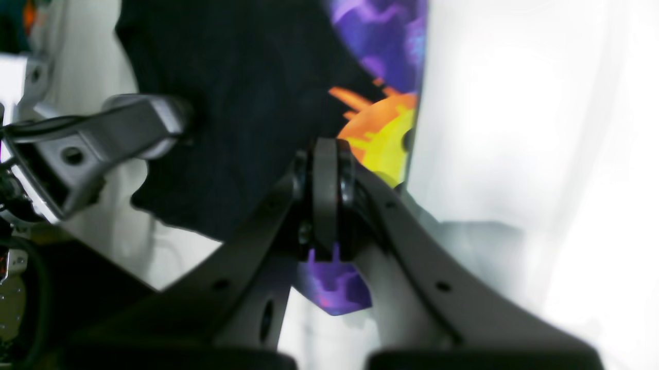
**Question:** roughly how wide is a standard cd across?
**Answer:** about 12 cm

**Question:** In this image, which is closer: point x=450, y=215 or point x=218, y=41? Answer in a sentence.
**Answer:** Of point x=450, y=215 and point x=218, y=41, nearest the camera position is point x=450, y=215.

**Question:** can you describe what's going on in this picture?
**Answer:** a piece of fabric, mostly black with some colourful printed parts, is spread out on a pale surface. a black gripper reaches in from the bottom, and grey and black mechanical parts can be seen on the left. the right side is mostly empty.

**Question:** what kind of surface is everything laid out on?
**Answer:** a plain white surface

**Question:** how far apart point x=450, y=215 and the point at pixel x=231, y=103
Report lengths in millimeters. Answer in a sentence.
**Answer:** distance from point x=450, y=215 to the point at pixel x=231, y=103 is roughly 191 millimeters

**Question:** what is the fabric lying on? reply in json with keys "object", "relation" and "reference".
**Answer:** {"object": "fabric", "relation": "on", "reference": "white surface"}

